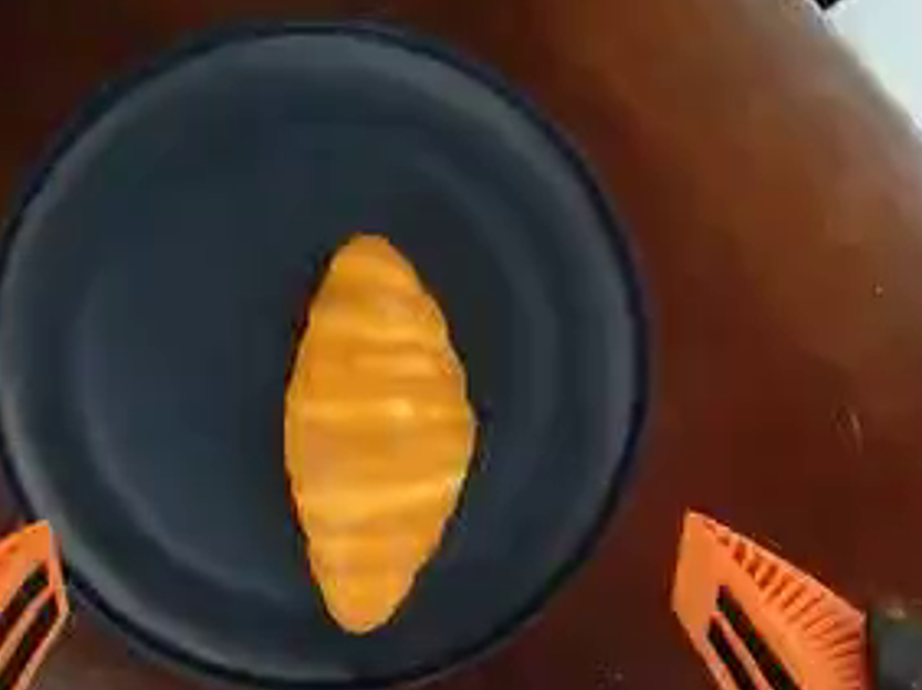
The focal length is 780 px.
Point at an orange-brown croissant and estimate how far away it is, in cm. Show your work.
Location: (377, 430)
Endpoints: (382, 240), (382, 622)
Apparent size = 622 - 240 = 382 px
True size ≈ 14.2 cm
Depth = focal length * true size / apparent size = 780 * 14.2 / 382 = 29.0 cm
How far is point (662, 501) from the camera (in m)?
0.308
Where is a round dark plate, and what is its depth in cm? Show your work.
Location: (145, 354)
Endpoints: (134, 75), (501, 639)
Apparent size = sqrt((501 - 134)^2 + (639 - 75)^2) = 673 px
True size ≈ 25.8 cm
Depth = focal length * true size / apparent size = 780 * 25.8 / 673 = 29.9 cm
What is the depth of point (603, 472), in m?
0.298
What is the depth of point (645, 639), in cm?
31.3
